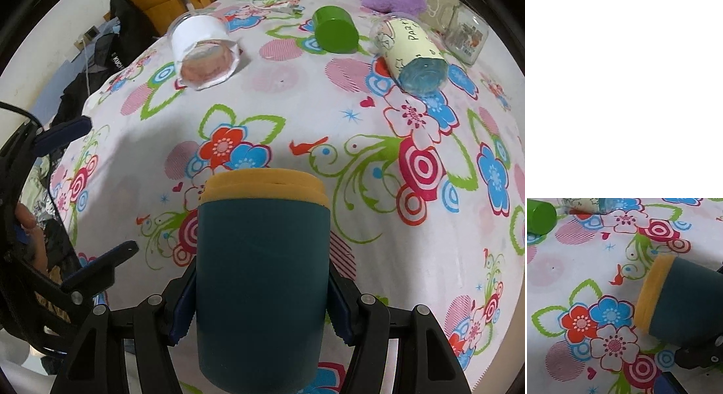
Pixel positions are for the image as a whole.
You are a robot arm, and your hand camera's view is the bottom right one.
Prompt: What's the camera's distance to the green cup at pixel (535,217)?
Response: ~26 centimetres

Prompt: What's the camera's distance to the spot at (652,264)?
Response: ~16 centimetres

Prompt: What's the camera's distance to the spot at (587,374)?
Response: ~16 centimetres

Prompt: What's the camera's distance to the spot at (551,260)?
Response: ~25 centimetres

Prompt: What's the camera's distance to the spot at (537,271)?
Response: ~24 centimetres

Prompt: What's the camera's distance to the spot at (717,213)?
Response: ~31 centimetres

